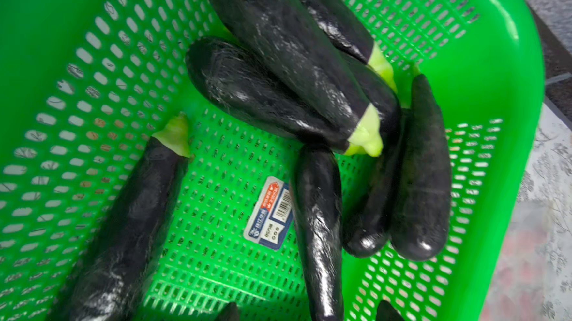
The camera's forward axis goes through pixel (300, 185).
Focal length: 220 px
In centimetres, what are the coordinates of the dark long eggplant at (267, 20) in a camera-aligned frame (x right, y down, z forward) whose origin is the gripper's fingertip point?

-2.1, -13.8, 2.9

